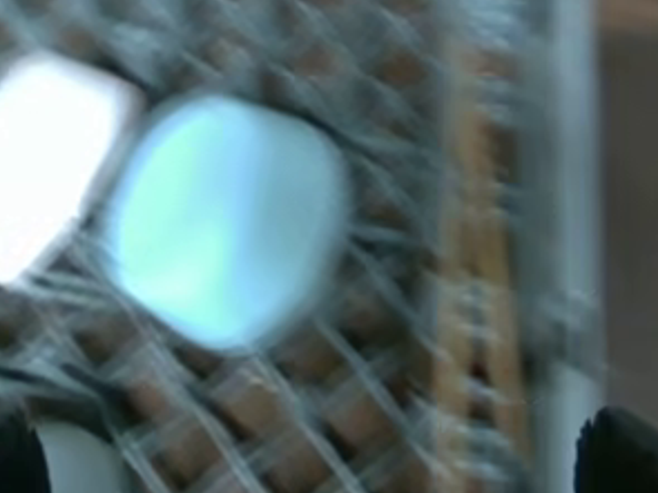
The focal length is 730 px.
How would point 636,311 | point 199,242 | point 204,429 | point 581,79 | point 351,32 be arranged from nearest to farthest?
point 199,242, point 581,79, point 204,429, point 636,311, point 351,32

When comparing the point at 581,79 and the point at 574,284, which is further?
the point at 581,79

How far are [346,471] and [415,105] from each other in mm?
207

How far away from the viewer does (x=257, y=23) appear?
17.56 inches

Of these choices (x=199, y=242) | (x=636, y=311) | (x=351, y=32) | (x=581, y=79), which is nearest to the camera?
(x=199, y=242)

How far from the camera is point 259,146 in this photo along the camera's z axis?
11.69 inches

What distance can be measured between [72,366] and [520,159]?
0.259 m

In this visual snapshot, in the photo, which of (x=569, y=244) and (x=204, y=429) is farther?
(x=204, y=429)

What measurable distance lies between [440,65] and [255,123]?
17.4 centimetres

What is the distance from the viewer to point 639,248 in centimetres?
40.8

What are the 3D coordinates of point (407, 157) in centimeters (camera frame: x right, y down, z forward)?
(4.4, -5.1, 41.3)

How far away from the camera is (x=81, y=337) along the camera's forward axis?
37.6cm

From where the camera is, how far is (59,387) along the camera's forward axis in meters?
0.367

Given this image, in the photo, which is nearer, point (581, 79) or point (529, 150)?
point (581, 79)

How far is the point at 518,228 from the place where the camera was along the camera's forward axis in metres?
0.380

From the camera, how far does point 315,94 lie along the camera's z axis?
1.402ft

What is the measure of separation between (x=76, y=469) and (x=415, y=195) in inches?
8.65

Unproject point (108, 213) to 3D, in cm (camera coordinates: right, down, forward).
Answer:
(-10.3, -1.6, 33.3)

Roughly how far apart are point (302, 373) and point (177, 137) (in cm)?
13.6

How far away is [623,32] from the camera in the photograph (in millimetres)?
461

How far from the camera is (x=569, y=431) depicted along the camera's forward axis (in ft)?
0.928

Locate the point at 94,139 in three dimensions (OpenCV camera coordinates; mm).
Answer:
(-102, -47, 310)

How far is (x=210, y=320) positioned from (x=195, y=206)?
1.91 inches
